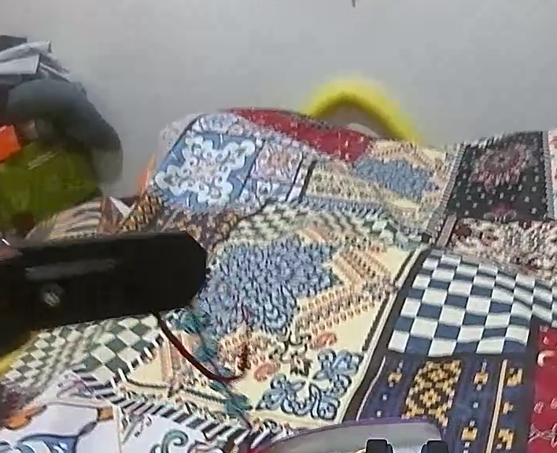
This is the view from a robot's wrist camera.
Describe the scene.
A colourful cover with many patchwork-style patterns is spread over a surface in front of a plain, pale wall. A dark, elongated object reaches in from the left, and a curved yellow shape shows behind the cover. Blurry grey, green and orange items sit at the upper left.

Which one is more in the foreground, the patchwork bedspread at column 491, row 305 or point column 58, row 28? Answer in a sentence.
The patchwork bedspread at column 491, row 305 is nearer.

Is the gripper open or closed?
It's not clear from this view.

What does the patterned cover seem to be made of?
It seems to be made of woven or printed fabric.

